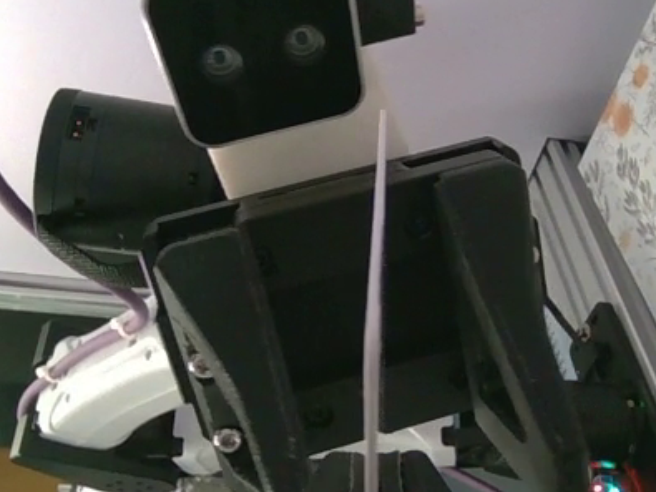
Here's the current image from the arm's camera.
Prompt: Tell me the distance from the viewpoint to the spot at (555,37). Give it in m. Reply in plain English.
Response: In camera coordinates, the spot at (555,37) has a depth of 0.648 m.

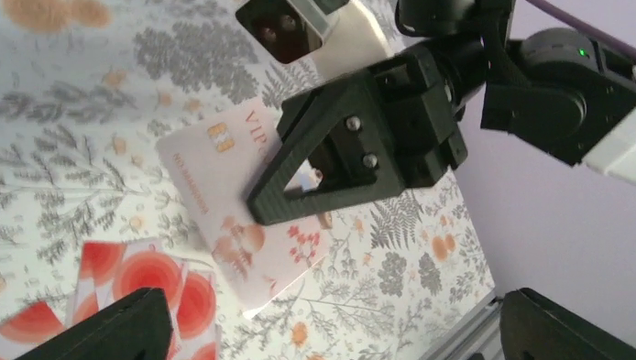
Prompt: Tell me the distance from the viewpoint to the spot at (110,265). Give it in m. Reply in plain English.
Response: In camera coordinates, the spot at (110,265) has a depth of 0.306 m.

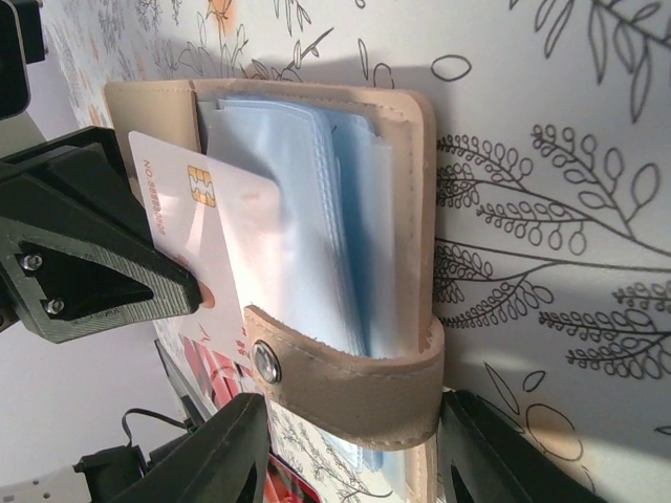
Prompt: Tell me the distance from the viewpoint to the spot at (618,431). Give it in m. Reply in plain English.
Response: In camera coordinates, the spot at (618,431) has a depth of 0.063 m.

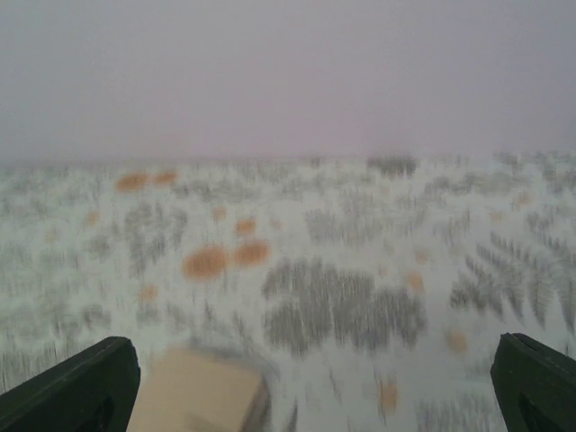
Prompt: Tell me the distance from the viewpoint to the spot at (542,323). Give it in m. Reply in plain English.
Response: In camera coordinates, the spot at (542,323) has a depth of 0.256 m.

